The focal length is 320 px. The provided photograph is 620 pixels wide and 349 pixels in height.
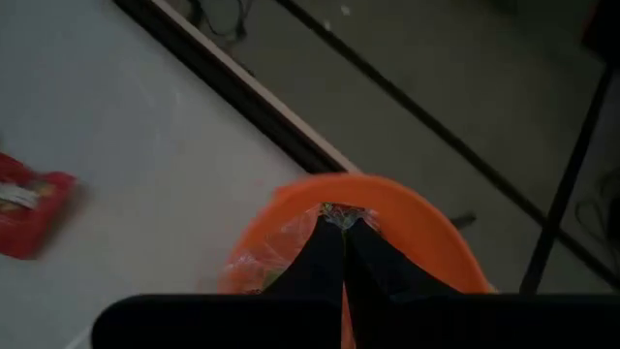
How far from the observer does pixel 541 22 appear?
6.997 feet

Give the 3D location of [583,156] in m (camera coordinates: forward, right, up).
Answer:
(1.728, 1.500, 0.110)

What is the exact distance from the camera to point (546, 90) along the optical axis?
6.123 ft

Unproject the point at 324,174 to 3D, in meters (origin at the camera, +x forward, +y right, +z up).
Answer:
(0.294, 0.010, 0.001)

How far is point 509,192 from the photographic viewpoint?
148.9 centimetres

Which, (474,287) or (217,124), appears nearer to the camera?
(474,287)

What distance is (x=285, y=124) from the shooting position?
0.298m

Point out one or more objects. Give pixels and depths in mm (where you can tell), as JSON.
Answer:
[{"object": "small round orange bucket", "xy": [425, 228], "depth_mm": 193}, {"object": "crinkly clear-wrapped candy", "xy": [266, 254]}]

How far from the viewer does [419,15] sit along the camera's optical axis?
5.897 feet

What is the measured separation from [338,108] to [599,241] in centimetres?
143.1

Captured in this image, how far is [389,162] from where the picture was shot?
136.9cm

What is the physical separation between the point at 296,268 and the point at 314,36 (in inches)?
63.27

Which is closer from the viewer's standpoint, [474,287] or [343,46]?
[474,287]

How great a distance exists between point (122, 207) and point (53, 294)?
0.071 m

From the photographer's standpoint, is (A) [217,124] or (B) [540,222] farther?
(B) [540,222]

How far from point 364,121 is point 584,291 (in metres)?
1.240

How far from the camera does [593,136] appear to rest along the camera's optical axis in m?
1.823

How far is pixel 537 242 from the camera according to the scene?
4.674ft
